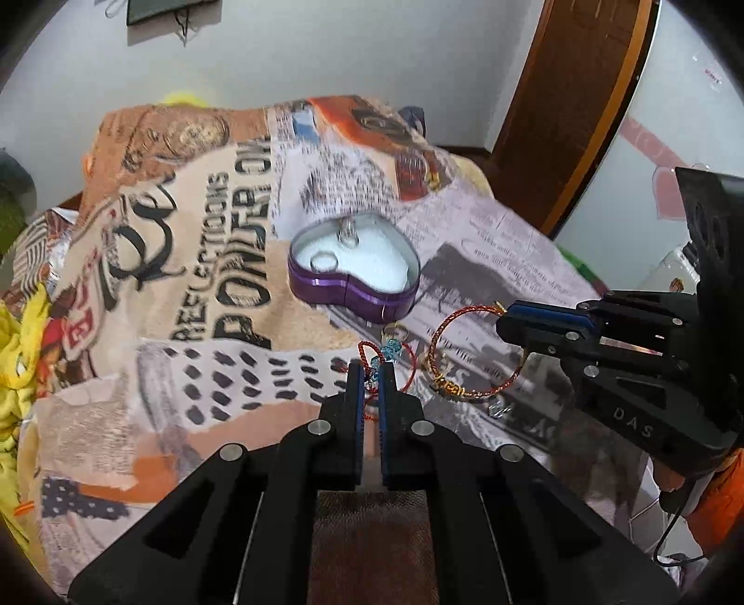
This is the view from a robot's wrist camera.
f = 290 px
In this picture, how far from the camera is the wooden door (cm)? 121.7 cm
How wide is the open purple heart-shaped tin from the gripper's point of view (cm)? 10.3 cm
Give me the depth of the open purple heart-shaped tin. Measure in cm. 20.2 cm
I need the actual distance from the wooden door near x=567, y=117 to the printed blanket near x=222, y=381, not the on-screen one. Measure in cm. 208.8 cm
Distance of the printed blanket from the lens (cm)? 13.7 cm
